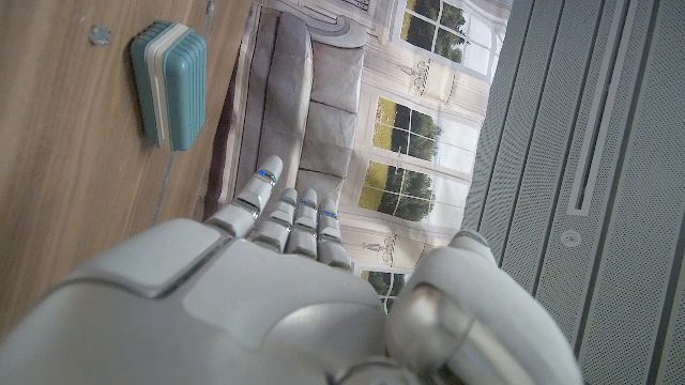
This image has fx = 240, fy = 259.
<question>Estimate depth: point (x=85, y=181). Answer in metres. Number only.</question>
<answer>0.218</answer>
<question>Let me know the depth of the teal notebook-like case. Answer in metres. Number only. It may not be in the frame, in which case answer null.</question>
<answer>0.241</answer>
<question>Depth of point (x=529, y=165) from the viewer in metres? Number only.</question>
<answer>1.402</answer>
